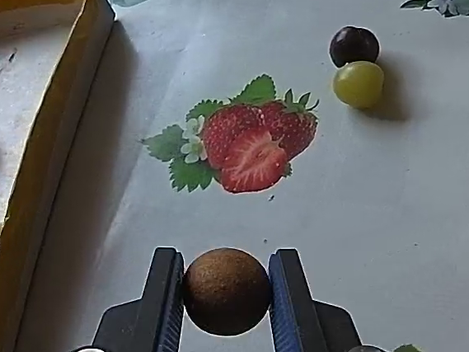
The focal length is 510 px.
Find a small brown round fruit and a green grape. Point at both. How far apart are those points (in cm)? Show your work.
Small brown round fruit: pixel (224, 288), depth: about 10.6 cm
Green grape: pixel (357, 84), depth: about 24.6 cm
Gap in the image plane: about 8.8 cm
Depth gap = 24.6 - 10.6 = 14.0 cm
Straight-line distance = sqrt(gap in the image plane^2 + depth gap^2) = sqrt(8.8^2 + 14.0^2) = 16.5 cm
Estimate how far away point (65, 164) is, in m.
0.29
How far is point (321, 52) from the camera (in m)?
0.28
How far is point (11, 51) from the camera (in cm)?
37.5
